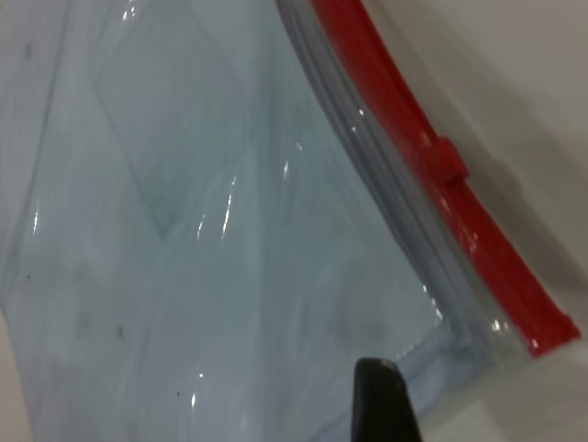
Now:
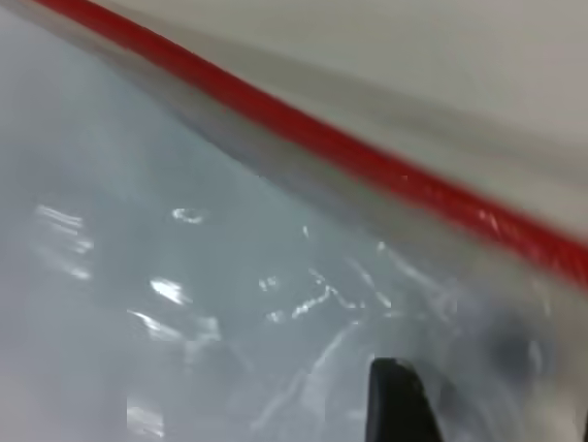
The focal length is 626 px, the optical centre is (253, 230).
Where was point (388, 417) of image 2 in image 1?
on the gripper
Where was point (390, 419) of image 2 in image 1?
on the gripper
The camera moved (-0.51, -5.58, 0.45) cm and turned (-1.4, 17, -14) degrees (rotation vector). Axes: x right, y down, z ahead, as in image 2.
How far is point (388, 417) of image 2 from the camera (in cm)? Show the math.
Same point in image 1: it moves with the camera, so can't triangulate
Estimated depth ≈ 10.1 cm
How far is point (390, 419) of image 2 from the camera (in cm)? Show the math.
Same point in image 1: it moves with the camera, so can't triangulate
Estimated depth ≈ 10.0 cm
